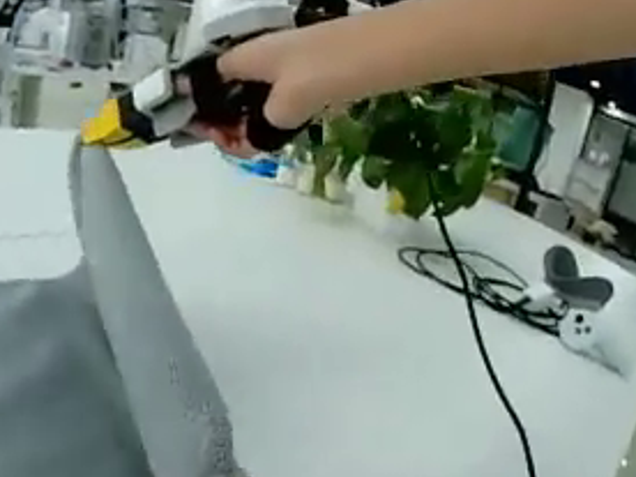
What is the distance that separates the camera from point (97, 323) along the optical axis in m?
0.37

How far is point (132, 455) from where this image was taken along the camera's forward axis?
25.6 centimetres

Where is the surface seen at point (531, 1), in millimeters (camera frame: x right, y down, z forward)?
(113, -121, 212)

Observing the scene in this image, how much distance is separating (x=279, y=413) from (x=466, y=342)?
308 millimetres

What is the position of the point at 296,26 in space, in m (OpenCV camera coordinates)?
(-0.012, -0.157, 0.338)

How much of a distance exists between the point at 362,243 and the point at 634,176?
5881 millimetres

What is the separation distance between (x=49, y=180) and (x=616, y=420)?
85.9 cm

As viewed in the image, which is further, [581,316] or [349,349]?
[581,316]

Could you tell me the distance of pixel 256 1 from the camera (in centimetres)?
32.1

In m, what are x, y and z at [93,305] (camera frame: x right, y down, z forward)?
(-0.195, 0.057, 0.391)

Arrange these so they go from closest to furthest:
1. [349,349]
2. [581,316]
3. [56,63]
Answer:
[349,349] < [581,316] < [56,63]

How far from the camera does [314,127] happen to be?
0.91 meters

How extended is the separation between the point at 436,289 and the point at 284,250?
235 millimetres

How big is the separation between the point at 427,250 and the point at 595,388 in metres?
0.42

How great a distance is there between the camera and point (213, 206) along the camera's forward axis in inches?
29.97

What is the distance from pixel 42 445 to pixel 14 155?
0.69 meters

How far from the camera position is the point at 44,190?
0.62 m

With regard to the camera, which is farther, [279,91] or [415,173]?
[415,173]

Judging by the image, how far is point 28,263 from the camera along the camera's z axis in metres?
0.43

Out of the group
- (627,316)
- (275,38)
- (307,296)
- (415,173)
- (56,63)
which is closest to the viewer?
(275,38)

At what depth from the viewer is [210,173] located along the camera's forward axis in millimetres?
956

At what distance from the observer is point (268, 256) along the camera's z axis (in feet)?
2.07

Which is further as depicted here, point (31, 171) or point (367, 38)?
point (31, 171)
